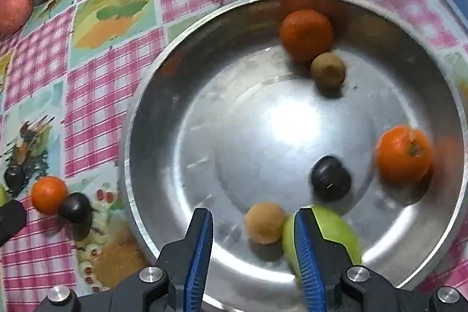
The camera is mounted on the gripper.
Panning which way, left or right, would be a mistake if you want the dark plum centred in the shot? left
If you index the photo as a matrix with rows counted from the top, does the dark plum sit in an earlier row than the brownish kiwi? no
Would the brownish kiwi be on the right or left hand side of a person facing the camera head-on? left
Starting from the middle of the photo, should the arm slide left or right to avoid the brownish kiwi? left
Pulling the dark plum toward the side edge of the photo it's farthest from: right or left? left
A caption banner slides in from one edge of the photo. From which edge, top or bottom, must it come to cover the brownish kiwi before the tan apricot? top
